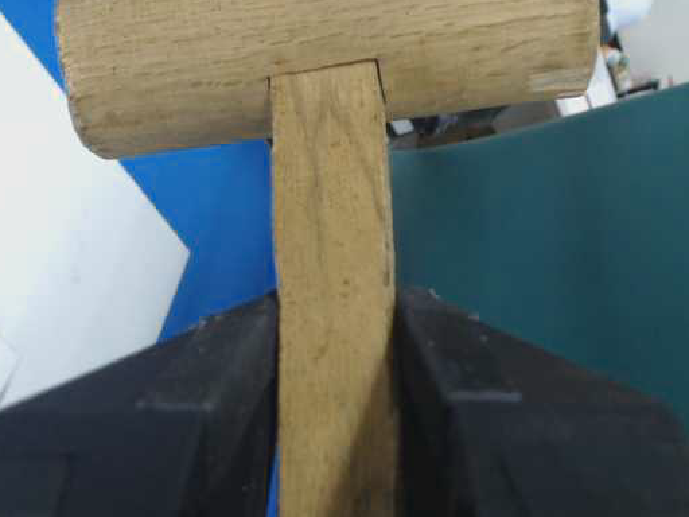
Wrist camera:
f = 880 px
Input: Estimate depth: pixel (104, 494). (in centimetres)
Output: The camera is 6.7 centimetres from pixel (104, 494).
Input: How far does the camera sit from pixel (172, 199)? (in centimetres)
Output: Maybe 49.5 centimetres.
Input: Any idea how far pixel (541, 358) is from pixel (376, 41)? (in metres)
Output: It's about 0.066 metres.
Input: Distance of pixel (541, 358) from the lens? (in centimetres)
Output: Roughly 9.5 centimetres.
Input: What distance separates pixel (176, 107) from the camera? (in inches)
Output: It's about 5.8 inches away.
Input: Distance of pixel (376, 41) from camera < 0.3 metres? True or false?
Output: true
